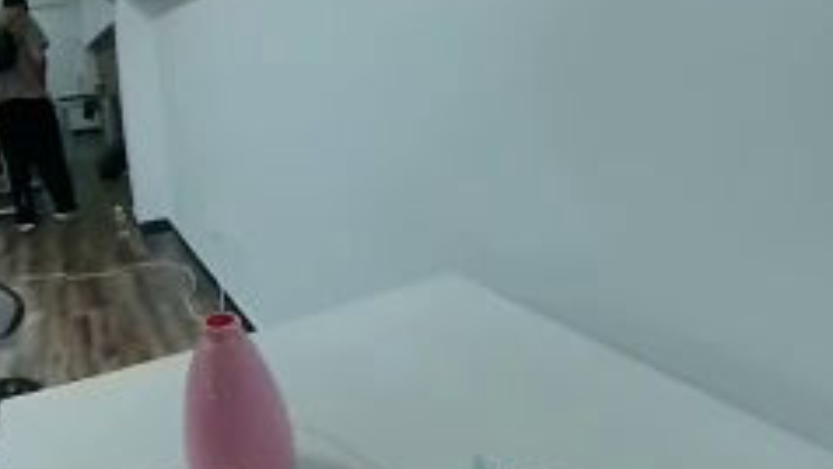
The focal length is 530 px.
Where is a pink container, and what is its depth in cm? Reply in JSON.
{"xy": [239, 421], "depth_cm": 34.1}
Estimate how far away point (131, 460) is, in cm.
40.7
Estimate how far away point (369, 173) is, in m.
1.031
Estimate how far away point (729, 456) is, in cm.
37.5
